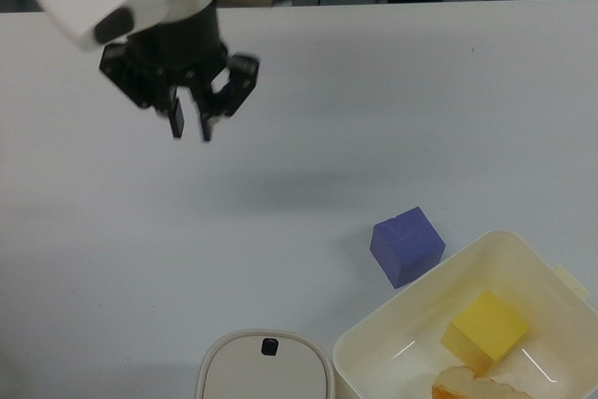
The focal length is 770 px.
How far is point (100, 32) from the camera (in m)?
0.521
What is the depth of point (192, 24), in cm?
56.5
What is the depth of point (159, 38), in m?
0.568
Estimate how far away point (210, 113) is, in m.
0.681
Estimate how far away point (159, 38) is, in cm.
56.8
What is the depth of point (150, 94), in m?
0.680
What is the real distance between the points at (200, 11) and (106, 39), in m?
0.077
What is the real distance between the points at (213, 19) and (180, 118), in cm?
14.7
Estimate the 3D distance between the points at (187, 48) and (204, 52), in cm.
1.9
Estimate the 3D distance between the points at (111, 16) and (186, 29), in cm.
6.7
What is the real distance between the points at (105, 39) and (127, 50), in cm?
9.9
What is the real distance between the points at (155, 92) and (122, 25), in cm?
12.9
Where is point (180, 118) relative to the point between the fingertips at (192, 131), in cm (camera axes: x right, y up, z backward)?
-1.0, 1.0, 0.9
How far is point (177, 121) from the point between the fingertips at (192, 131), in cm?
2.2
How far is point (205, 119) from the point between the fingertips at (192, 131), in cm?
3.6
